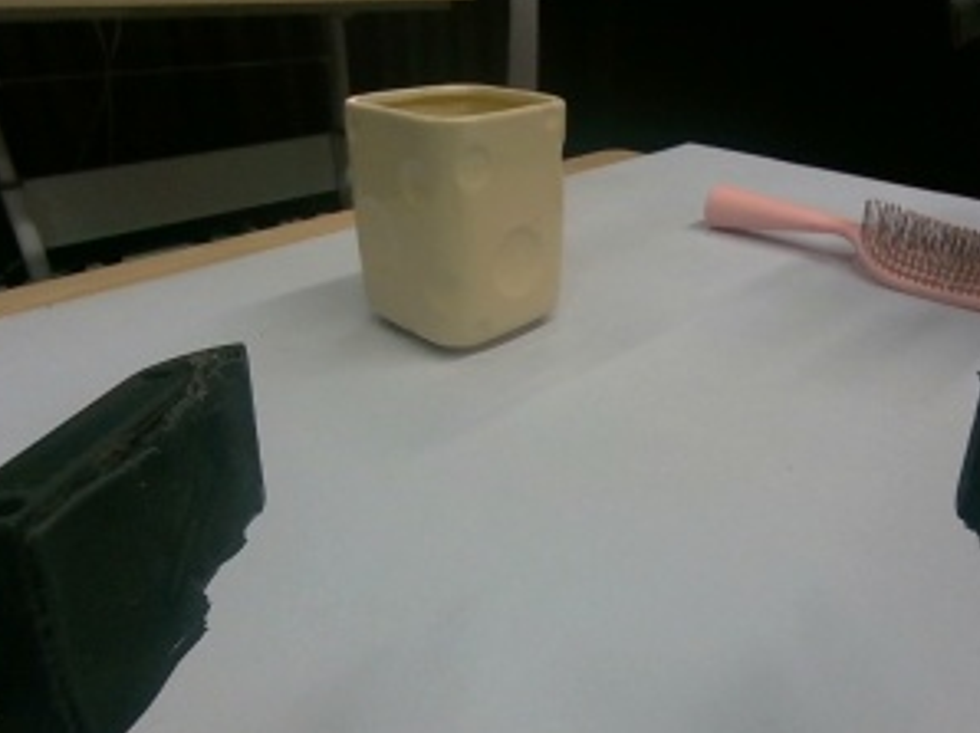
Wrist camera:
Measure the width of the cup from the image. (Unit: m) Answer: 0.099 metres
